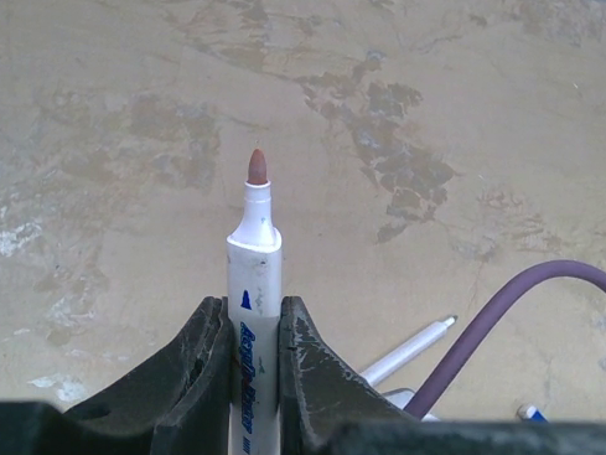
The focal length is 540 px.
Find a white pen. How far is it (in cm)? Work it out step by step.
Pixel: (255, 269)
Opposite edges: (233, 329), (278, 329)
Size in pixels = 278 - 233 = 45 px
Actual size ≈ 1.0 cm
Depth = focal length · actual size / size in pixels = 540 · 1.0 / 45 = 12.0 cm
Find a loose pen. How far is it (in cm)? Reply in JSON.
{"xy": [410, 347], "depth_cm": 42.0}
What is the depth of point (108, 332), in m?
0.363
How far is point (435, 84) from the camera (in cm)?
54.3
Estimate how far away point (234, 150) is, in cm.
44.5
